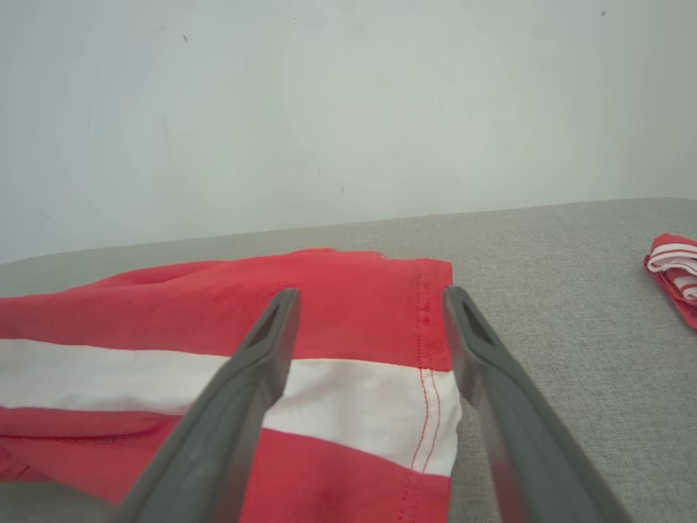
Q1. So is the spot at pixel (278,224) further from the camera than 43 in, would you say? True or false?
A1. false

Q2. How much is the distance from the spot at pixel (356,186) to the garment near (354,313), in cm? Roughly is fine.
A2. 45 cm

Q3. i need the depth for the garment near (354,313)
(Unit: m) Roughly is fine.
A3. 0.19 m

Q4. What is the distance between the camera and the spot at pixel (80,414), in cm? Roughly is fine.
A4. 19 cm

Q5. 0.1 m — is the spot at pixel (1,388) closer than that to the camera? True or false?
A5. false

